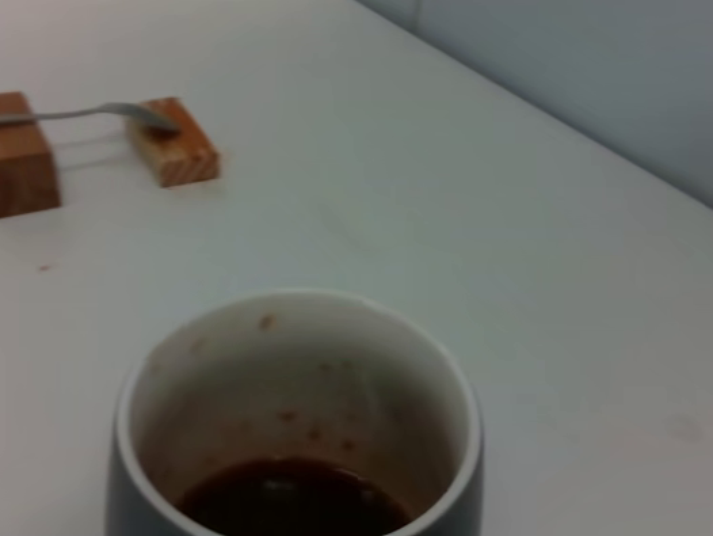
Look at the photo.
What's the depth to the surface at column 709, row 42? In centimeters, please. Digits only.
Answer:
40.8
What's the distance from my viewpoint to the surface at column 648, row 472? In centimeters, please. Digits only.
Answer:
29.0
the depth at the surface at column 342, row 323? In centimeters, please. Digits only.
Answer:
24.2
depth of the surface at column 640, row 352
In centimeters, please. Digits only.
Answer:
33.9
